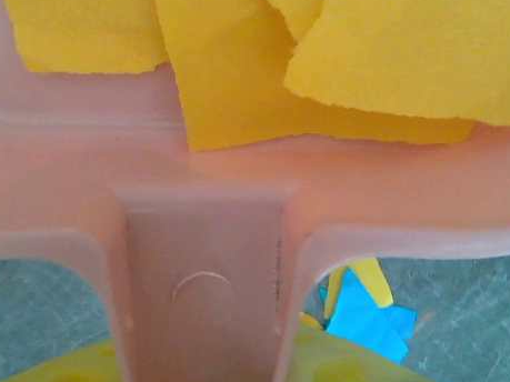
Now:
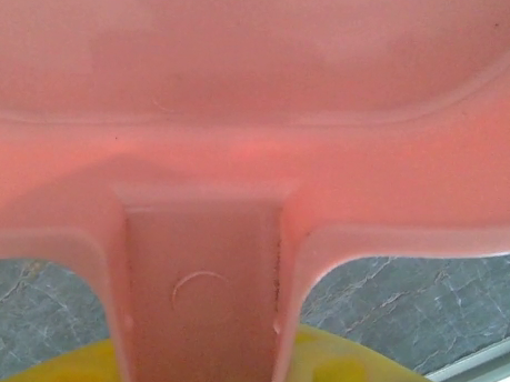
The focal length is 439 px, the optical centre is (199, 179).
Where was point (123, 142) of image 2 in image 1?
moved
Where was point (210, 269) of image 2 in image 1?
moved
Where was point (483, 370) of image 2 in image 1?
out of view
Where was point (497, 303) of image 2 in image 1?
out of view
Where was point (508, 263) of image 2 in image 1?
out of view
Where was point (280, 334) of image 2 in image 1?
on the gripper
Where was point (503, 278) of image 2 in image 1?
out of view
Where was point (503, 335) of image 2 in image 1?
out of view
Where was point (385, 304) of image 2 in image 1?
out of view
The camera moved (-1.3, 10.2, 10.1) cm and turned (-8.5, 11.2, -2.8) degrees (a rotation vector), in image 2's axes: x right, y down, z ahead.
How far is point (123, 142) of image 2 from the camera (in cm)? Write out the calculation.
In image 1: it moved, so can't triangulate
Estimated depth: about 7.2 cm
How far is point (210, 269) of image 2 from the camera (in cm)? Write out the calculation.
In image 1: it moved, so can't triangulate
Estimated depth: about 6.3 cm
